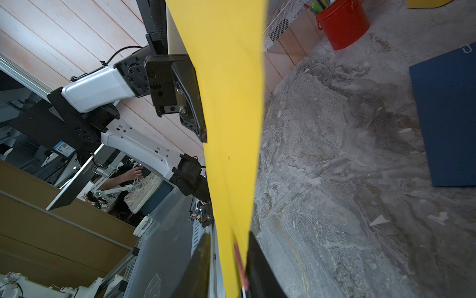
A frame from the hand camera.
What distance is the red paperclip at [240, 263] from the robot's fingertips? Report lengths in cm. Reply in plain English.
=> Right now, the red paperclip at [240, 263] is 1.5 cm from the gripper tips.
